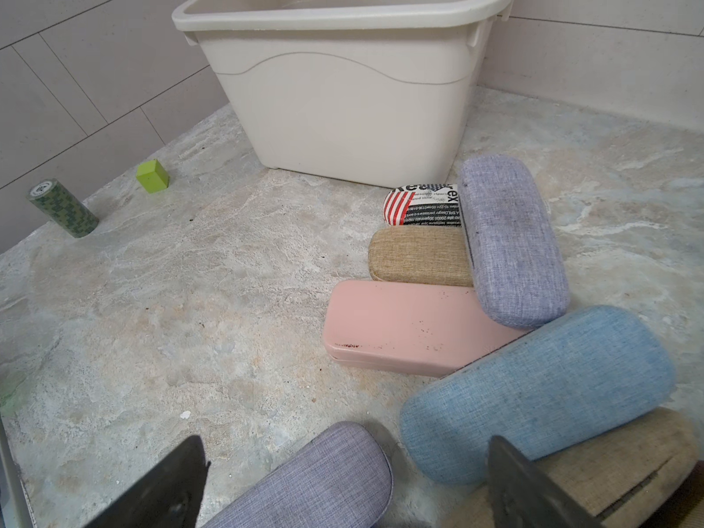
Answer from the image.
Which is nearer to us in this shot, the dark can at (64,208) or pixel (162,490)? pixel (162,490)
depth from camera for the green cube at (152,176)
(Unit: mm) 446
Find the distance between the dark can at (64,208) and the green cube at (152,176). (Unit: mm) 118
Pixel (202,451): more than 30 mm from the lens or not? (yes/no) yes
